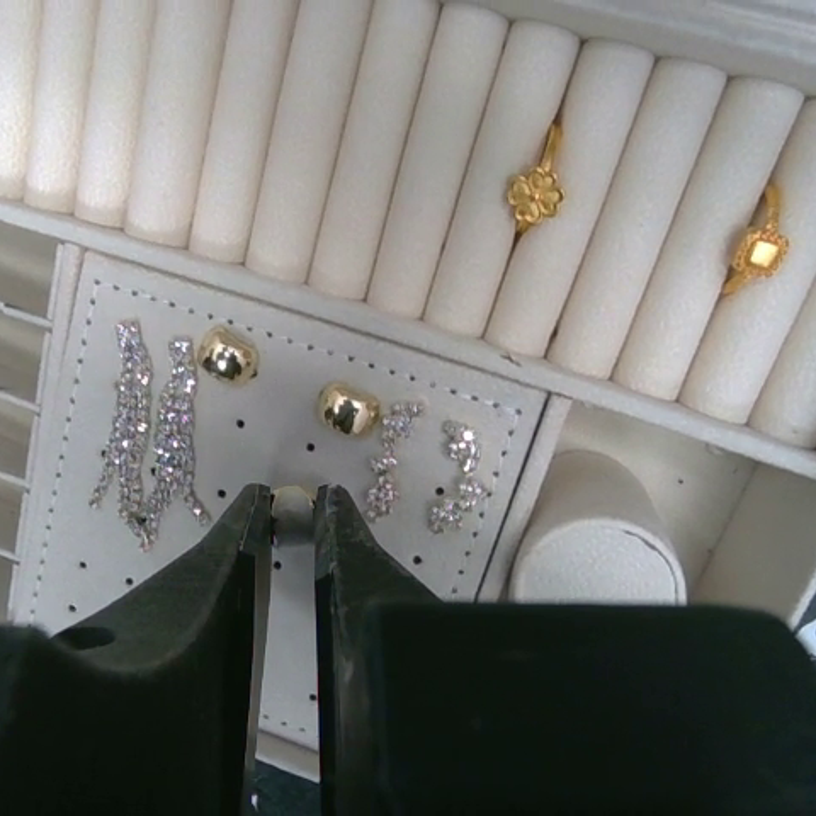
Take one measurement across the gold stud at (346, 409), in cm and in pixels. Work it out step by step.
Real size ~ 1.3 cm
Edges: (320, 398), (376, 422)
Apparent size = sqrt((376 - 320)**2 + (422 - 398)**2) = 61 px
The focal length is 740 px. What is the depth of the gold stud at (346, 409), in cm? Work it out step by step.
Distance from the camera = focal length * real size / apparent size = 740 * 1.3 / 61 = 15.8 cm
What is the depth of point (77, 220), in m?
0.161
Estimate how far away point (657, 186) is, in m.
0.135
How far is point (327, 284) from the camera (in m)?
0.154
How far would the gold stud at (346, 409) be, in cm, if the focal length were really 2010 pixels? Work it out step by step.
Distance from the camera = focal length * real size / apparent size = 2010 * 1.3 / 61 = 42.8 cm
